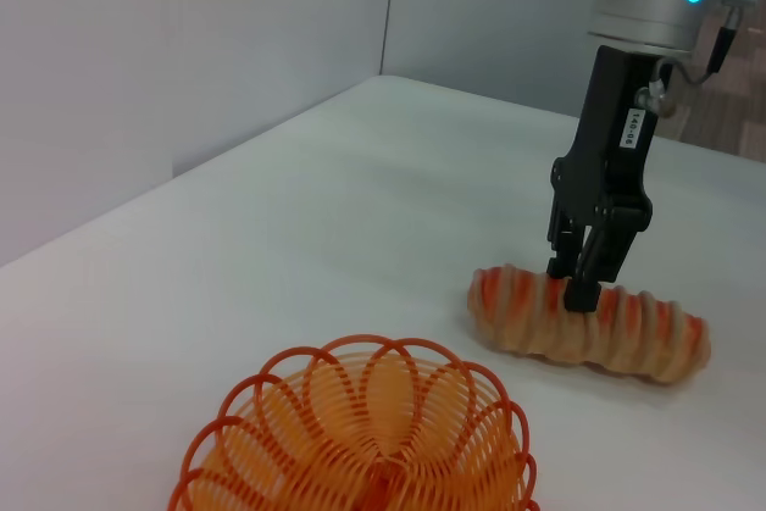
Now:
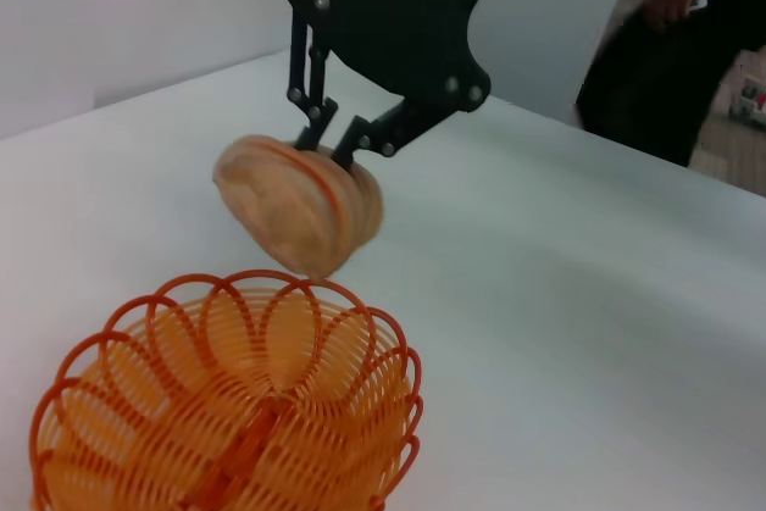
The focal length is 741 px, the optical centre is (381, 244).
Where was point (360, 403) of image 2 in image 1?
[468, 461]
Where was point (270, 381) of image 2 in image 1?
[376, 445]
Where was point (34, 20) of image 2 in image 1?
[111, 104]
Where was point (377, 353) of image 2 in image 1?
[478, 407]
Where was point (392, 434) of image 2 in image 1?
[507, 497]
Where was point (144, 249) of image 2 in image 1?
[237, 316]
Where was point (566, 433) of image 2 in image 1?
[680, 471]
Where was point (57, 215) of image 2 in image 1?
[152, 290]
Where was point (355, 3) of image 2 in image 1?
moved
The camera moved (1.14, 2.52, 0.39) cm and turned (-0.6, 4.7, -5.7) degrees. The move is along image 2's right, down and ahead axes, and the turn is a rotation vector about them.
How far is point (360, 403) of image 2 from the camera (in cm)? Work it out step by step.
Match in image 1: (468, 461)
Lens distortion: small
Corrected for the turn = (468, 461) rotated by (0.6, -4.7, 5.7) degrees = (385, 456)
Disparity in y = 456 - 403 = 53 px
Pixels from centre = 456 - 244 = 212 px
Depth = (focal length * move down - pixels from centre * move ahead) / disparity = (741 * 2.52 - 212 * 0.39) / 53 = (1867.32 - 82.68) / 53 = 1784.64 / 53 = 33.7 cm
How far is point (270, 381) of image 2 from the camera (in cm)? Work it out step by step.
Match in image 1: (376, 445)
Lens distortion: small
Corrected for the turn = (376, 445) rotated by (0.6, -4.7, 5.7) degrees = (296, 433)
Disparity in y = 433 - 381 = 52 px
Pixels from centre = 433 - 244 = 189 px
Depth = (focal length * move down - pixels from centre * move ahead) / disparity = (741 * 2.52 - 189 * 0.39) / 52 = (1867.32 - 73.71) / 52 = 1793.61 / 52 = 34.5 cm
